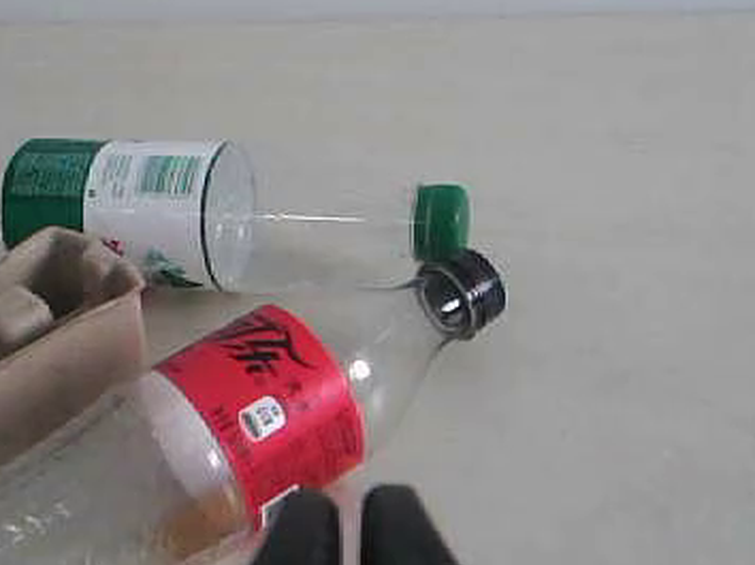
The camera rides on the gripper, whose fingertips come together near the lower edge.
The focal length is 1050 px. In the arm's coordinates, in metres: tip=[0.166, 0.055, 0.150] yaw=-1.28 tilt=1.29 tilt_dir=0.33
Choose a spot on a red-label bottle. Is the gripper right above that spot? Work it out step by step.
Red-label bottle: at (101, 519)
Spot straight below the gripper: below the picture
Error right in the picture ≈ -0.086 m
Error up in the picture ≈ 0.127 m
Picture right, in the arm's axes = (cos(yaw), sin(yaw)) = (cos(-1.28), sin(-1.28)) = (0.287, -0.958)
Picture up, in the arm's axes = (-sin(yaw), cos(yaw)) = (0.958, 0.287)
Move = error right · picture right + error up · picture up = -0.086 · (0.287, -0.958) + 0.127 · (0.958, 0.287) = (0.097, 0.119) m
Target = tip + move = (0.166, 0.055) + (0.097, 0.119) = (0.263, 0.174) m
Distance to move = √(0.097² + 0.119²) = 0.154 m
Lined up (within 0.02 m)? 0.154 ≥ 0.02, so no
